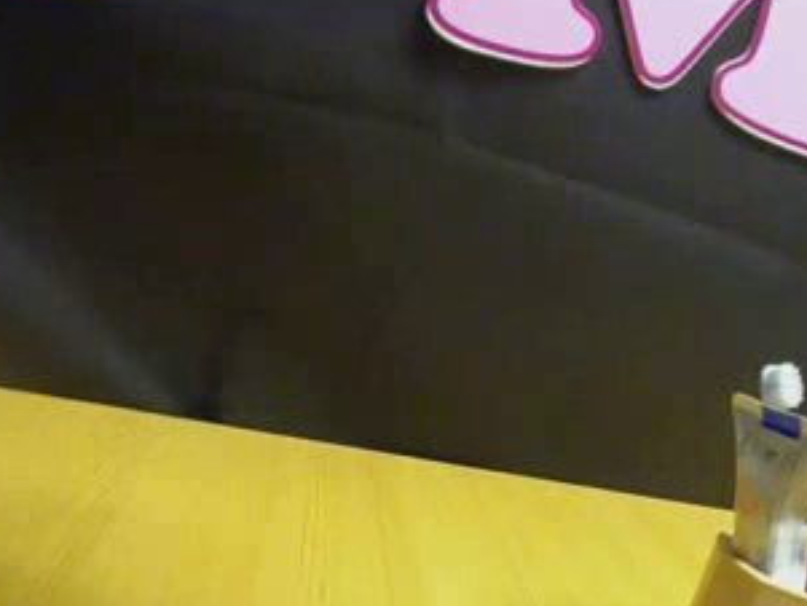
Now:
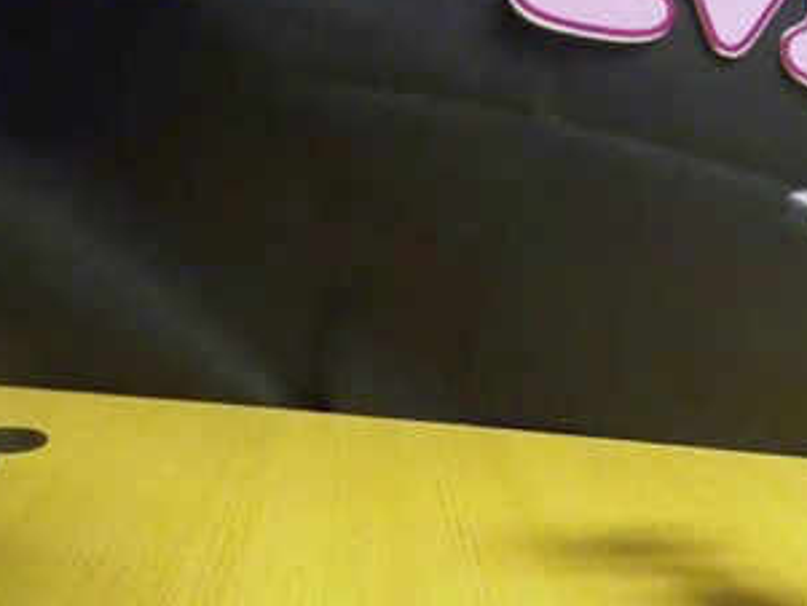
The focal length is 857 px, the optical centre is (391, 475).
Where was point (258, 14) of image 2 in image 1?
[174, 16]
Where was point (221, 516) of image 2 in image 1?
[65, 522]
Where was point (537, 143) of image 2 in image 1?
[443, 164]
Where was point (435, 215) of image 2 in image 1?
[332, 231]
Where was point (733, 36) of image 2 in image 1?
[661, 67]
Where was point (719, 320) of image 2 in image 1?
[619, 356]
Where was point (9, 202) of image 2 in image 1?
out of view
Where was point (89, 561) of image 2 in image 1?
out of view
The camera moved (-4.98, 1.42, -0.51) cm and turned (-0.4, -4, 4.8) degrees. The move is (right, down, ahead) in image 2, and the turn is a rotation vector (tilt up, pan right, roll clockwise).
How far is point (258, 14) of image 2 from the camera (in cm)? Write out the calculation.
In image 1: (174, 16)
Lens distortion: too large to triangulate
Estimated depth ≈ 49.7 cm
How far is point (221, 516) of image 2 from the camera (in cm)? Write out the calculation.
In image 1: (65, 522)
Lens distortion: too large to triangulate
Estimated depth ≈ 45.5 cm
